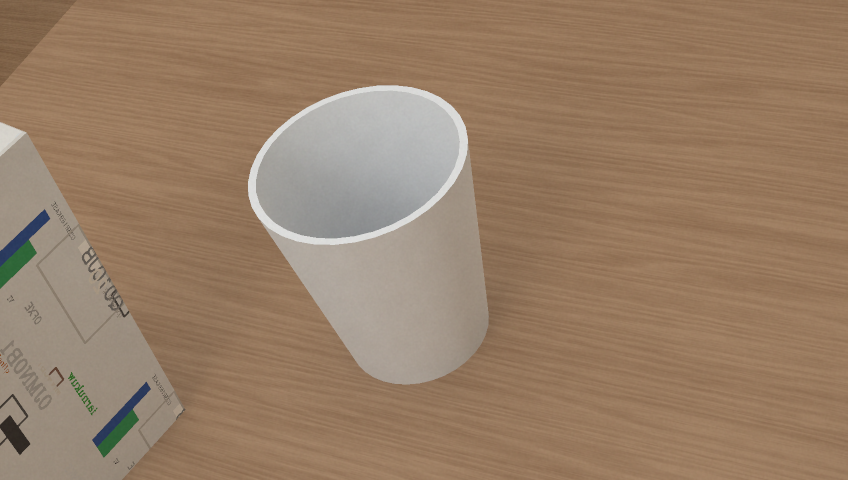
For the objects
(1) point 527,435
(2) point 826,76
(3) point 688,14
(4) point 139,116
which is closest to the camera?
(1) point 527,435

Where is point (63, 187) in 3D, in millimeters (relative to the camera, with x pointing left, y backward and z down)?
(173, -730, -25)

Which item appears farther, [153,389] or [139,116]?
[139,116]

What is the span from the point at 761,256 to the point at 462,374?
0.126 m

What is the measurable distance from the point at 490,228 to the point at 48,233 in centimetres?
19.6

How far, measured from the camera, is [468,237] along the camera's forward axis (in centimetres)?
55.4

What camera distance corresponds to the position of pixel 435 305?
557 millimetres

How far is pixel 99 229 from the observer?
702mm

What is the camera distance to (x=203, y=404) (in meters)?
0.611

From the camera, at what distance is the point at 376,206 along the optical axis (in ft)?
1.983

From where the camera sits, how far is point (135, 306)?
25.98 inches

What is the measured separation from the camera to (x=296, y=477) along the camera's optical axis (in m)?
0.574

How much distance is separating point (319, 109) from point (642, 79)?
17.7 centimetres

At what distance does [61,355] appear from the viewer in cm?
54.7

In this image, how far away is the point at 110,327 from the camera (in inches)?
22.15

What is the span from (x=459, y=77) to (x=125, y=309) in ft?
0.727

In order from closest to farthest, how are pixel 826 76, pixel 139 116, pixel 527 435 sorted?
pixel 527 435 < pixel 826 76 < pixel 139 116

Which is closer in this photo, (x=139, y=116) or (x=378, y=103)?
(x=378, y=103)

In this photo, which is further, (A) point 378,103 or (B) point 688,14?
(B) point 688,14

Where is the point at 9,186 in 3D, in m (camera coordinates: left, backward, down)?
(0.138, -0.505, -0.018)

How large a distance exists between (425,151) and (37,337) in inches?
6.29

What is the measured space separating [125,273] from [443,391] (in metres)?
0.173

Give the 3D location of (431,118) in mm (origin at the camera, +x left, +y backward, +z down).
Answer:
(-3, -567, -45)
